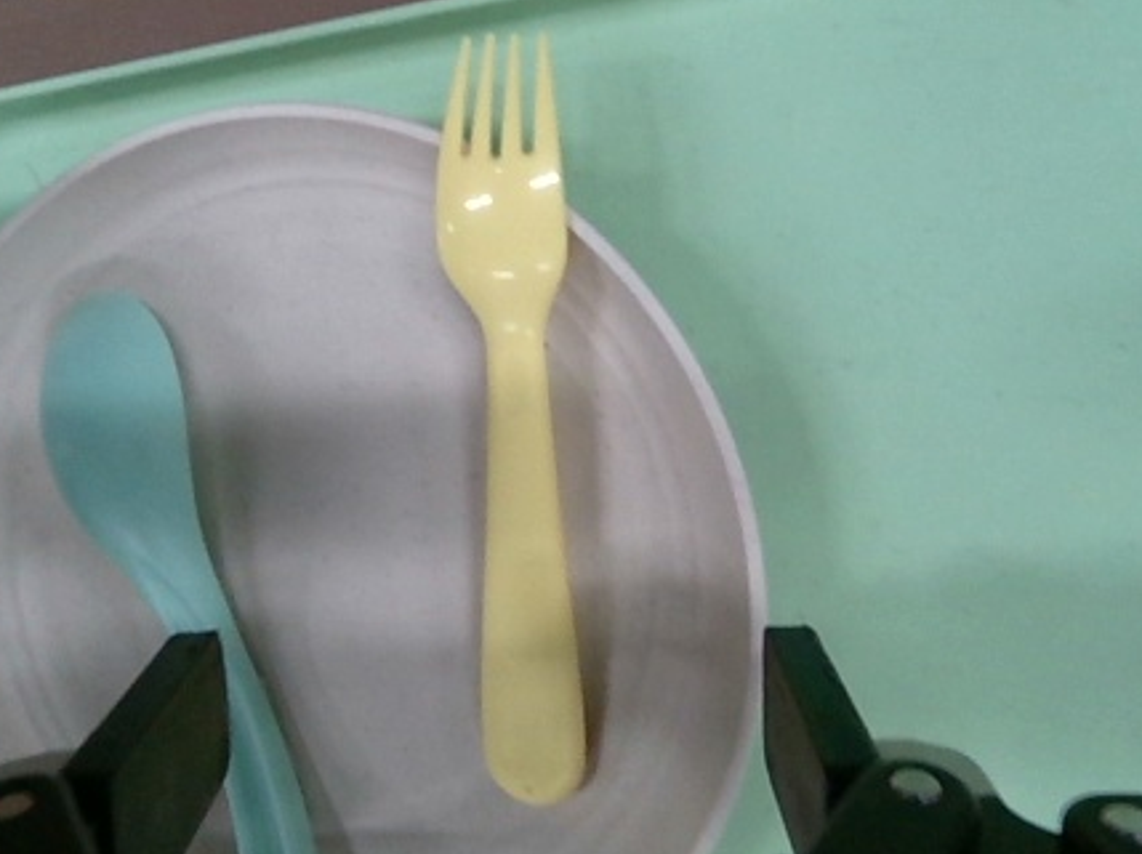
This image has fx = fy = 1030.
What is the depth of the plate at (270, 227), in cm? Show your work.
True size: about 15.6 cm
Edge pixels: (311, 809), (338, 110)
Size in pixels = sqrt((338 - 311)^2 + (809 - 110)^2) = 700 px
Distance from the camera = focal length * true size / size in pixels = 1030 * 15.6 / 700 = 23.0 cm
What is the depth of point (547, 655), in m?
0.20
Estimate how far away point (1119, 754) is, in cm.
19.6
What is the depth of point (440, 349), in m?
0.23
